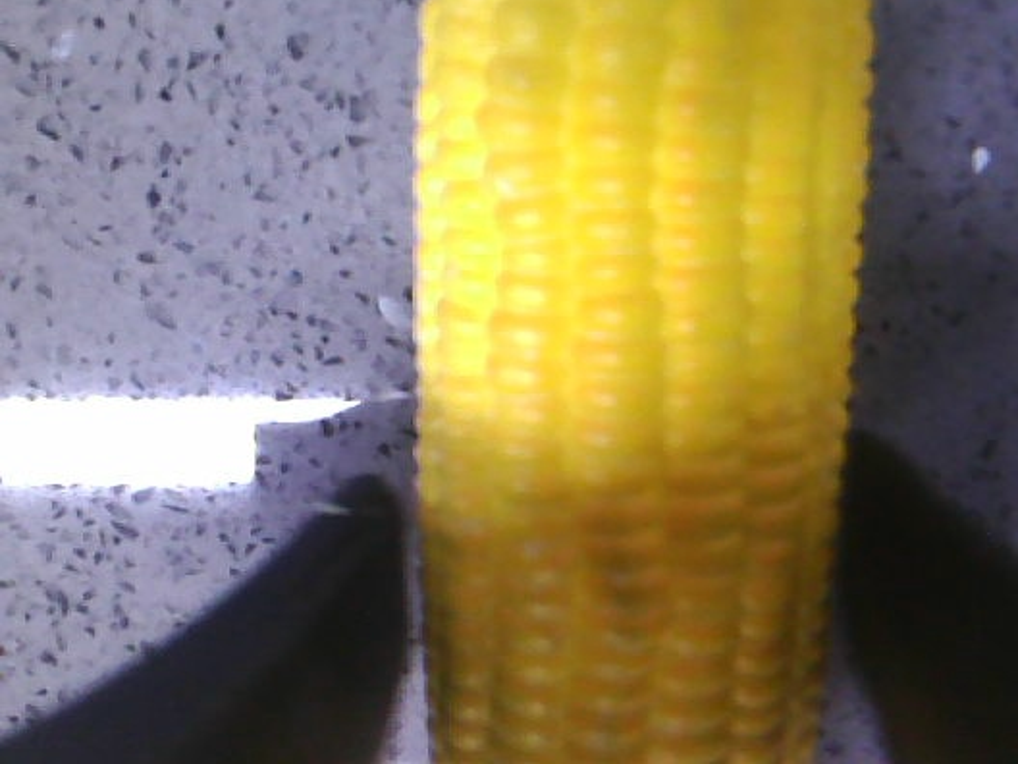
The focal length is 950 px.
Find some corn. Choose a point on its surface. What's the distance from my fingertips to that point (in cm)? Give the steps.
Where the fingertips would meet: pixel (635, 539), depth ≈ 11.7 cm
Corn: pixel (641, 109), depth ≈ 9.0 cm
Forward = object depth - fingertip depth = 9.0 - 11.7 = -2.7 cm
Right of the fingertips ≈ 0.0 cm
Down from the fingertips ≈ -4.8 cm
Distance = sqrt(forward^2 + right^2 + down^2) = sqrt((-2.7)^2 + 0.0^2 + (-4.8)^2) = 5.5 cm
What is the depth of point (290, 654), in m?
0.08
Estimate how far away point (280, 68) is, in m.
0.13
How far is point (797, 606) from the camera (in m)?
0.10
